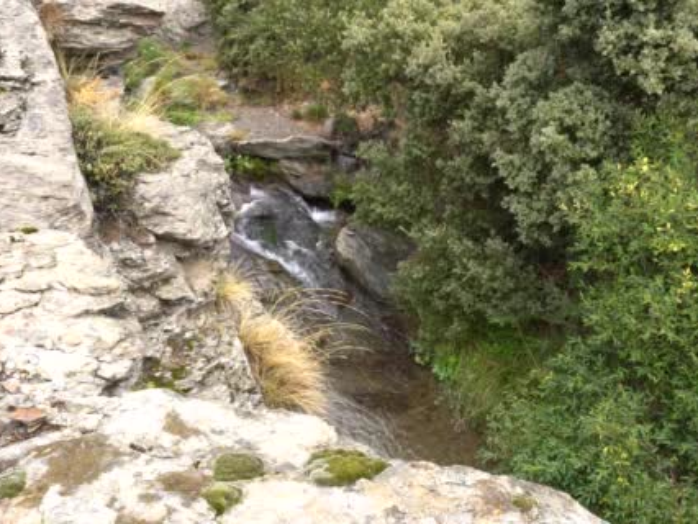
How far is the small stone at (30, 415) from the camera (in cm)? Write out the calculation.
Edges: (9, 416), (46, 415)
True span ≈ 16.8 cm
Span in pixels = √((46 − 9)² + (416 − 415)²) = 37 px
Focal length ≈ 720 px
Depth = focal length × true span ÷ span in pixels = 720 × 16.8 ÷ 37 = 326.9 cm
